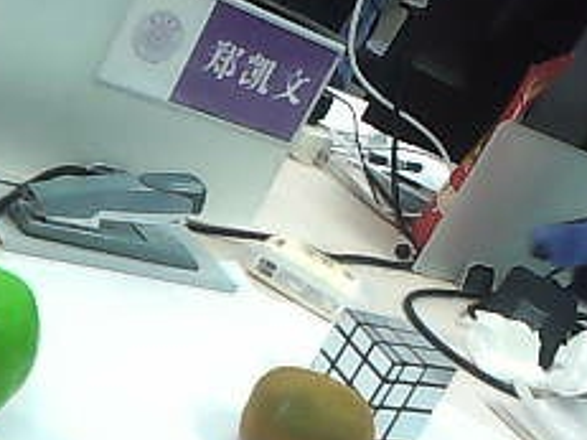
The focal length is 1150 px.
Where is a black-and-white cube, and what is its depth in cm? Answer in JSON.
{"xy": [377, 354], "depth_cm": 68.2}
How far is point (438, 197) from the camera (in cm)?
113.1
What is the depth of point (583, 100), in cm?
118.5
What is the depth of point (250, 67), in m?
0.83
